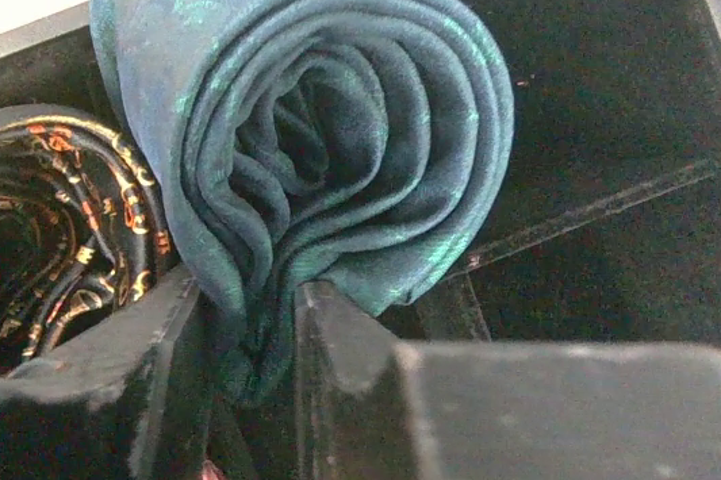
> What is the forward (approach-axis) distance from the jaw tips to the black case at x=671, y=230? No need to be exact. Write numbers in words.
Two centimetres.
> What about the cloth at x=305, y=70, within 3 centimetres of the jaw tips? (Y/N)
N.
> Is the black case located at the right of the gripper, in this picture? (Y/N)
Y.
